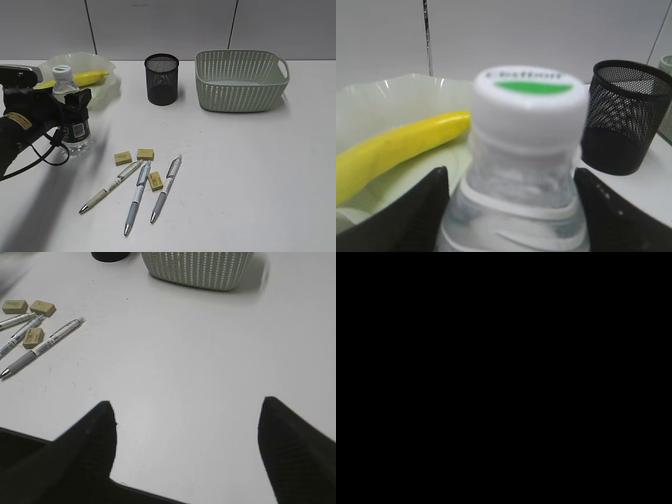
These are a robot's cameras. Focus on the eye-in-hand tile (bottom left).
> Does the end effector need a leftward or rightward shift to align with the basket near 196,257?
right
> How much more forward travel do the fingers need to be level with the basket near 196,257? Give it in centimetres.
roughly 38.5 cm
